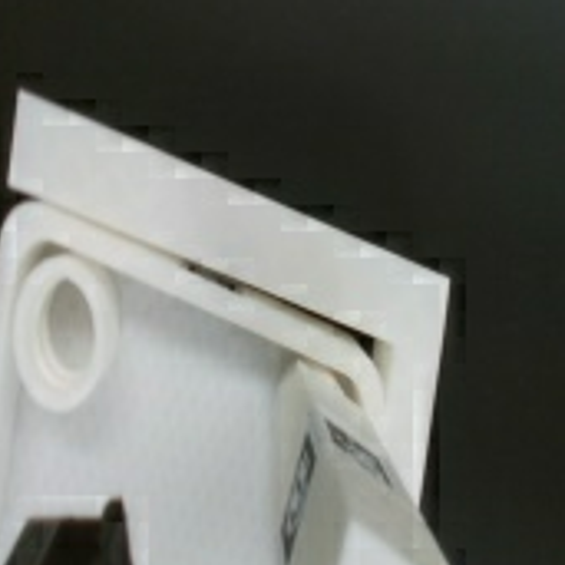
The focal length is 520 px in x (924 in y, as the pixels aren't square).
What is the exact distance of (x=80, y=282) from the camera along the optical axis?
203 mm

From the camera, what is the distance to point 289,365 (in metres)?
0.228

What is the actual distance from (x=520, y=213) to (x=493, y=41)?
47 mm

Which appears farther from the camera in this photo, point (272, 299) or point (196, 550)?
point (196, 550)

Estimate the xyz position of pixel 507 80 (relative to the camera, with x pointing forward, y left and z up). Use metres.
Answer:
(0.240, -0.106, 0.053)

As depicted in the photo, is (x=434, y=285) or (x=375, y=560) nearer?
(x=375, y=560)

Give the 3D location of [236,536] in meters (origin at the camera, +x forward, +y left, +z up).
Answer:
(0.237, 0.021, -0.064)

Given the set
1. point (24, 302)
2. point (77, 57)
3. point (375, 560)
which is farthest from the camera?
point (77, 57)

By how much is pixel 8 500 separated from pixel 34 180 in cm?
8.2

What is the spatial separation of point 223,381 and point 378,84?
103 millimetres

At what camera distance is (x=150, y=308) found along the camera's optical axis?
0.751ft

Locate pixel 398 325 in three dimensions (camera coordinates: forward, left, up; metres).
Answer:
(0.214, -0.048, -0.010)

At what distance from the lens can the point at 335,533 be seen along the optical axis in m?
0.114

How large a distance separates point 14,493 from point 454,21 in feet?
0.741

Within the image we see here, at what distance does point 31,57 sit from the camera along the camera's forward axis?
0.735 ft

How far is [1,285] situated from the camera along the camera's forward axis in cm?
19.8

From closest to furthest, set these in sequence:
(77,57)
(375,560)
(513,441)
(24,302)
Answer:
(375,560) → (24,302) → (77,57) → (513,441)

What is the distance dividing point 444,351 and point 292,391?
83 millimetres

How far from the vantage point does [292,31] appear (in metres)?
0.232

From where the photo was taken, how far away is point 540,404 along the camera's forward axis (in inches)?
9.81

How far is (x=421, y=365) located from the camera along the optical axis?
0.705 feet

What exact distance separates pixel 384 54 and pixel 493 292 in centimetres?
8.2
